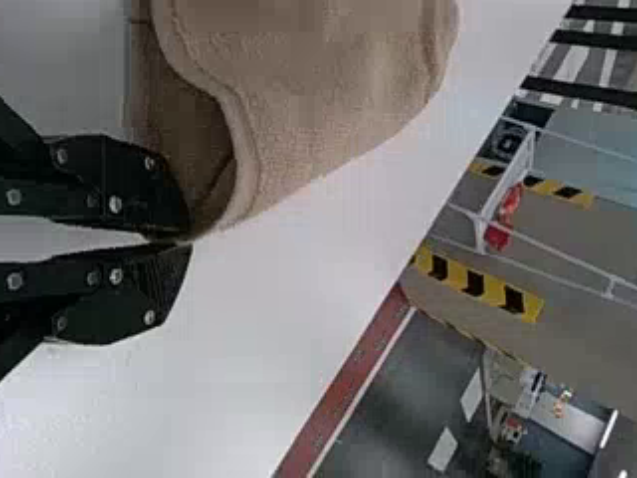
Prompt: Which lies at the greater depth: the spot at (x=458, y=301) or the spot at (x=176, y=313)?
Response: spot at (x=458, y=301)

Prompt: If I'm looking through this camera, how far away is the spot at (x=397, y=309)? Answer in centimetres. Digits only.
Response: 282.4

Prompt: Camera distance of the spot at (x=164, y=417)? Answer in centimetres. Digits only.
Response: 27.5

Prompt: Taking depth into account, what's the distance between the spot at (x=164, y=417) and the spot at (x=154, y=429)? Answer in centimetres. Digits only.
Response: 0.9

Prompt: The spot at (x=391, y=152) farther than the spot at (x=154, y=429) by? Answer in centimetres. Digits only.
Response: 9.5

